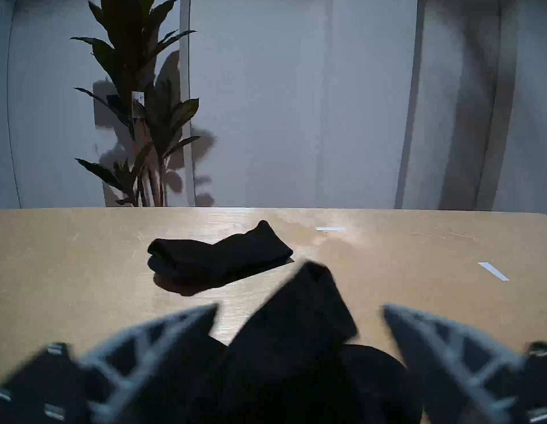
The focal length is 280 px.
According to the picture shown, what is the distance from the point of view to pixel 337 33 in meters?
1.443

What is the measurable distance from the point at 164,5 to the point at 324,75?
3.043 feet

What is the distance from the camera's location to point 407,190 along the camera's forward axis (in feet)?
6.257

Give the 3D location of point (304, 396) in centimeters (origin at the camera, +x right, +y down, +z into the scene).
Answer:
(1.6, 10.2, 14.2)

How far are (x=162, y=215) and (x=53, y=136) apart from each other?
182.0 cm

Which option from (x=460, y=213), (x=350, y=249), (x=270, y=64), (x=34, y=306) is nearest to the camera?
(x=34, y=306)

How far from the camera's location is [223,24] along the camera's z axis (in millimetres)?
1584

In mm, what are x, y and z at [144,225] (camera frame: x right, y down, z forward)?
(-191, 18, 418)

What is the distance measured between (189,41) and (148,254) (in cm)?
169.0

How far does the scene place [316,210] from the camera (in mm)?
490

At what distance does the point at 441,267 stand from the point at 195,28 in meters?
1.841

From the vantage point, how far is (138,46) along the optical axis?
1243mm

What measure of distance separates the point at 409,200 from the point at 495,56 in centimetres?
121.8

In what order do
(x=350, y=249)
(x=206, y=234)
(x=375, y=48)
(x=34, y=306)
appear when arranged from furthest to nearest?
(x=375, y=48)
(x=206, y=234)
(x=350, y=249)
(x=34, y=306)

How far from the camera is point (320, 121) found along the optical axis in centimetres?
174.7

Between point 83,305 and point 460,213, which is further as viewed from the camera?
point 460,213

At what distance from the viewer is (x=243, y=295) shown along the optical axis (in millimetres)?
249

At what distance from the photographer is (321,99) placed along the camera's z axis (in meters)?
1.694

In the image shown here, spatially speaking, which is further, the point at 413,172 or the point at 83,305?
the point at 413,172

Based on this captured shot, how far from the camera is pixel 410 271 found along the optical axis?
28.6 centimetres

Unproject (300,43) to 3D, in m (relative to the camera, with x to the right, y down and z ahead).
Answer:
(0.148, -1.008, 1.619)

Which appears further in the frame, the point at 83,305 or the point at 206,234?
the point at 206,234

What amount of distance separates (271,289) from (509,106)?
220.7 cm
